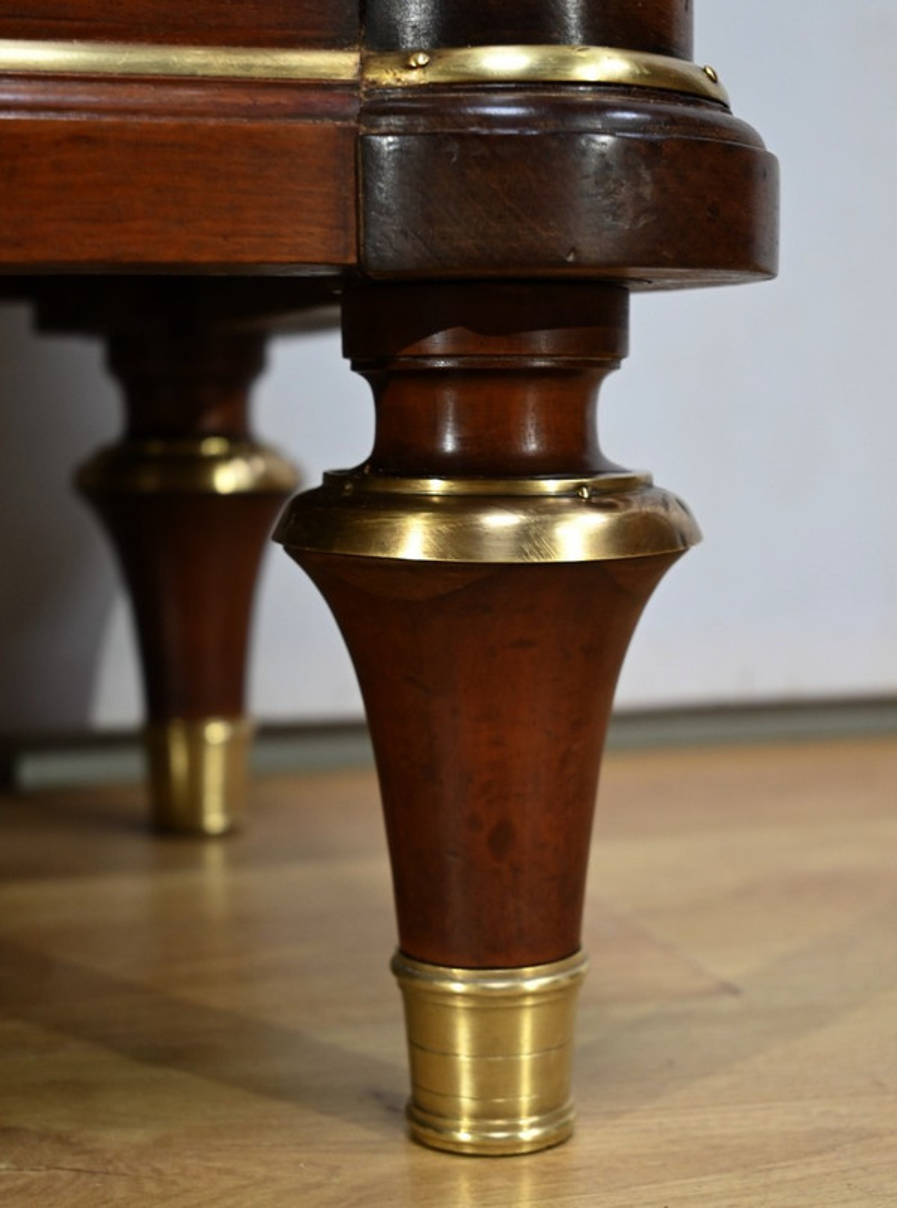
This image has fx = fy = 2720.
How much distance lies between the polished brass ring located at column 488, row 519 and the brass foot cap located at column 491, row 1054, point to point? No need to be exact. roughly 0.11 m
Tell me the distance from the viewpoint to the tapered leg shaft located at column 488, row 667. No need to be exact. roughly 0.54 m
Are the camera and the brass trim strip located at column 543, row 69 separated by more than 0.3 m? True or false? true
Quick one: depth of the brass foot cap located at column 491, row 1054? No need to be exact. roughly 0.56 m
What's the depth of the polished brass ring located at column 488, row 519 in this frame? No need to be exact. roughly 0.53 m
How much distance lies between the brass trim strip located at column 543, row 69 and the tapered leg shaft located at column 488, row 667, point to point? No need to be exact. roughly 0.12 m
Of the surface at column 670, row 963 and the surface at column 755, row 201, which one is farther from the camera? the surface at column 670, row 963
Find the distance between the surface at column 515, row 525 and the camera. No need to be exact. roughly 0.53 m
